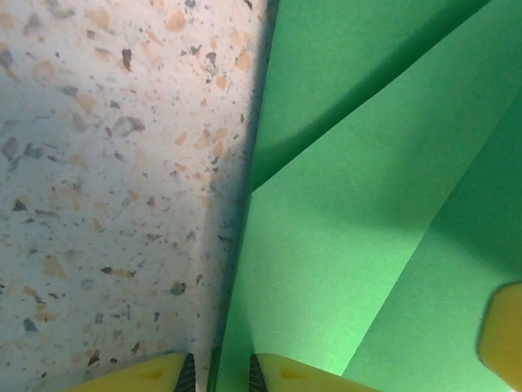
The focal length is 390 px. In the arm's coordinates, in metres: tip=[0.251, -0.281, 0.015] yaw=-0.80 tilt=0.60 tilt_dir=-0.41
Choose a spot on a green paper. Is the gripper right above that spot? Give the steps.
Green paper: pixel (345, 270)
Spot straight below the gripper: (220, 371)
Offset right in the picture ≈ 0.032 m
Offset up in the picture ≈ 0.022 m
Picture right, in the arm's axes = (cos(yaw), sin(yaw)) = (cos(-0.80), sin(-0.80)) = (0.697, -0.717)
Picture up, in the arm's axes = (-sin(yaw), cos(yaw)) = (0.717, 0.697)
Move = offset right × picture right + offset up × picture up = 0.032 × (0.697, -0.717) + 0.022 × (0.717, 0.697) = (0.038, -0.008) m
Goal = tip + move = (0.251, -0.281) + (0.038, -0.008) = (0.289, -0.289) m
Length of the move = √(0.038² + (-0.008)²) = 0.039 m
Lined up (within 0.02 m)? 0.039 ≥ 0.02, so no
